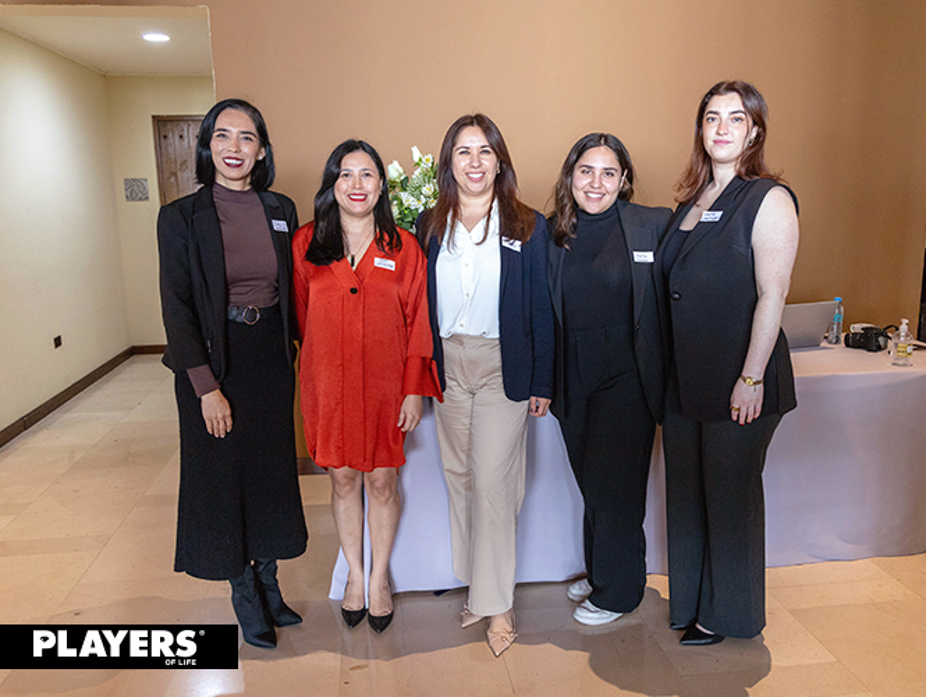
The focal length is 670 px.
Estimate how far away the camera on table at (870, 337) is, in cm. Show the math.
Opposite edges: (843, 339), (890, 338)
Physical span ≈ 21.3 cm
Apparent span = √((890 − 843)² + (339 − 338)²) = 47 px
Distance from the camera = focal length × physical span ÷ apparent span = 670 × 21.3 ÷ 47 = 303.6 cm
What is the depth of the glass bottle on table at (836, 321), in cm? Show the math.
Opposite edges: (837, 296), (833, 344)
Physical span ≈ 22.9 cm
Apparent span = √((837 − 833)² + (344 − 296)²) = 48 px
Distance from the camera = focal length × physical span ÷ apparent span = 670 × 22.9 ÷ 48 = 319.6 cm
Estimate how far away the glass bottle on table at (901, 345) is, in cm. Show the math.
Opposite edges: (903, 318), (900, 366)
Physical span ≈ 20.4 cm
Apparent span = √((903 − 900)² + (366 − 318)²) = 48 px
Distance from the camera = focal length × physical span ÷ apparent span = 670 × 20.4 ÷ 48 = 284.7 cm
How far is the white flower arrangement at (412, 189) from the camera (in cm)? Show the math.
Opposite edges: (411, 148), (415, 223)
Physical span ≈ 29.3 cm
Apparent span = √((415 − 411)² + (223 − 148)²) = 75 px
Distance from the camera = focal length × physical span ÷ apparent span = 670 × 29.3 ÷ 75 = 261.7 cm
